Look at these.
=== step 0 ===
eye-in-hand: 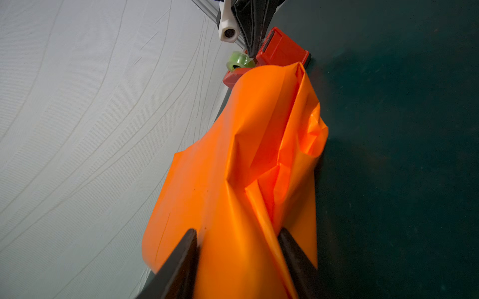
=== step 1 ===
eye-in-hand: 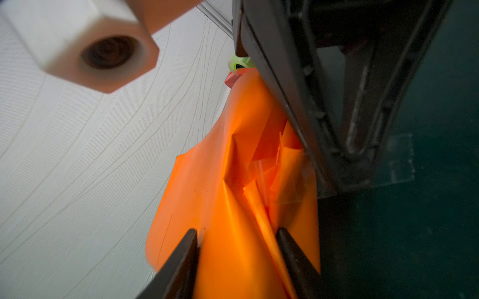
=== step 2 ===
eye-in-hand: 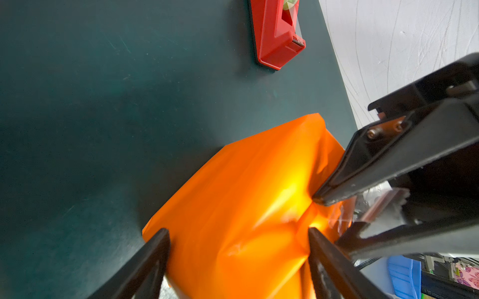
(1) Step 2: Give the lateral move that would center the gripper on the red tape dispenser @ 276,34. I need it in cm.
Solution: 6.2 cm right
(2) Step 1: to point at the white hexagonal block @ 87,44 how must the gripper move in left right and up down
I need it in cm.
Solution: 4.1 cm left, then 9.1 cm up
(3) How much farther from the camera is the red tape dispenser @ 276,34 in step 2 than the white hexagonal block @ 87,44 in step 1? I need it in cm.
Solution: 21.2 cm
